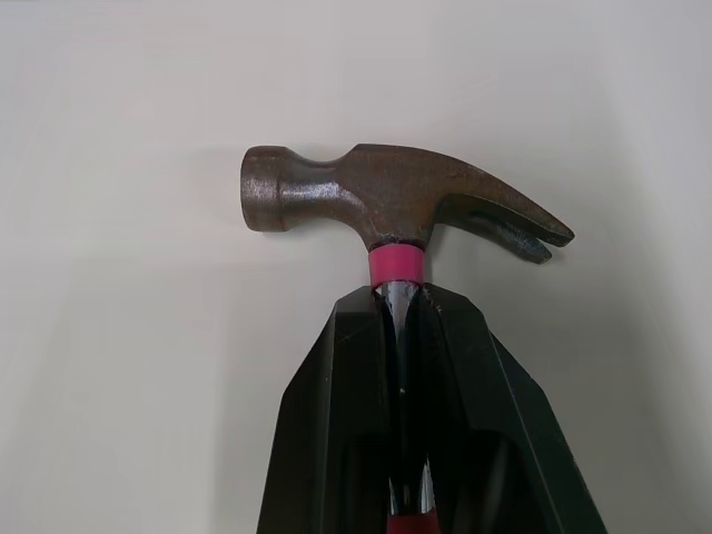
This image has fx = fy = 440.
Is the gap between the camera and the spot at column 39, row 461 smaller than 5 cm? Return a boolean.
false
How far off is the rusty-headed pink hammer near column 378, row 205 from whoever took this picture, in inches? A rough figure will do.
4 in
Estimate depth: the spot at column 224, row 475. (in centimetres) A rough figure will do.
9 cm
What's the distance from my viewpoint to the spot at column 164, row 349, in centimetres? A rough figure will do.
10 cm
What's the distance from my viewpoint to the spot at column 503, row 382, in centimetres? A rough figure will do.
6 cm
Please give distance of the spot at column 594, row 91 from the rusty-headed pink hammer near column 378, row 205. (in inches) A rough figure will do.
3 in
